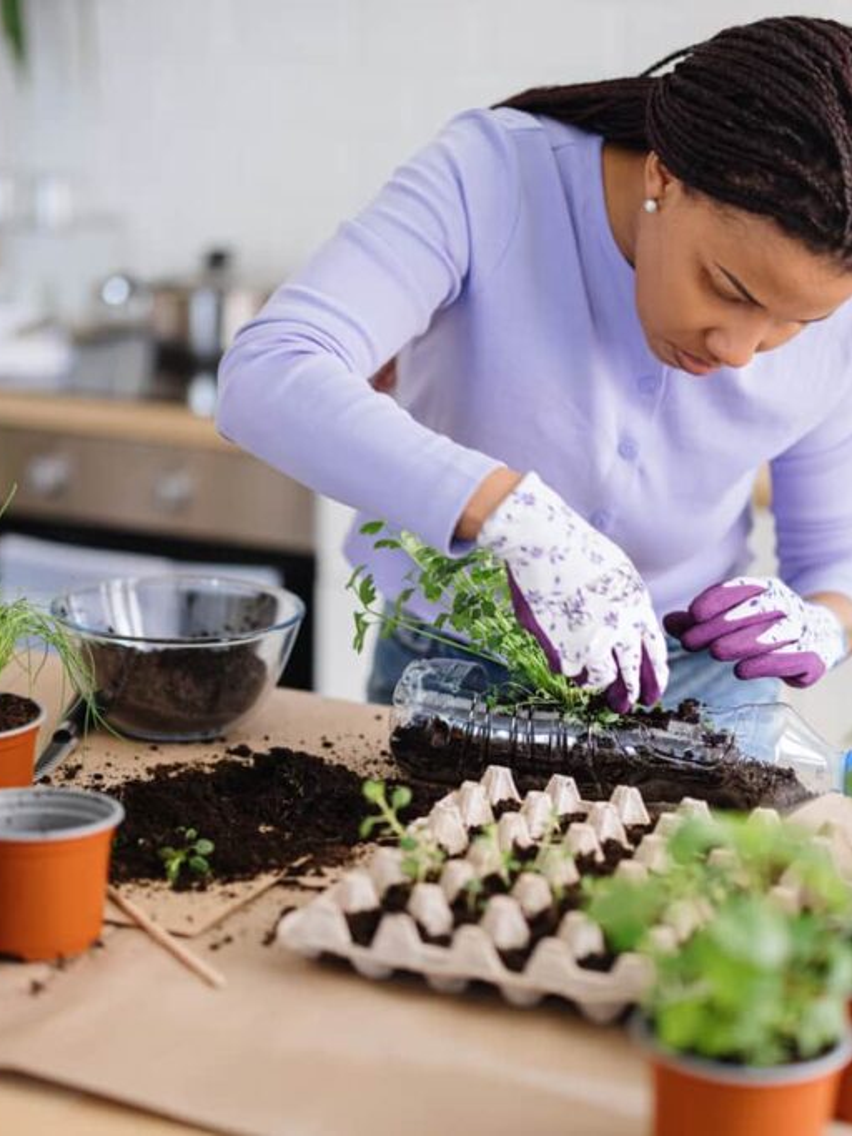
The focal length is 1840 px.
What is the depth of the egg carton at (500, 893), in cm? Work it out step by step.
Edges: (280, 918), (646, 989)
Actual span ~ 23.2 cm
Apparent span = sqrt((646 - 280)**2 + (989 - 918)**2) = 373 px
Distance = focal length * actual span / apparent span = 1840 * 23.2 / 373 = 114.4 cm
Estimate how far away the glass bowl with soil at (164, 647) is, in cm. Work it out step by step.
Edges: (52, 609), (305, 610)
Actual span ~ 20.9 cm
Apparent span = sqrt((305 - 52)**2 + (610 - 609)**2) = 253 px
Distance = focal length * actual span / apparent span = 1840 * 20.9 / 253 = 152.0 cm
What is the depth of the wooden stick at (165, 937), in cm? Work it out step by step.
Edges: (107, 892), (223, 985)
Actual span ~ 9.5 cm
Apparent span = sqrt((223 - 107)**2 + (985 - 892)**2) = 149 px
Distance = focal length * actual span / apparent span = 1840 * 9.5 / 149 = 117.3 cm
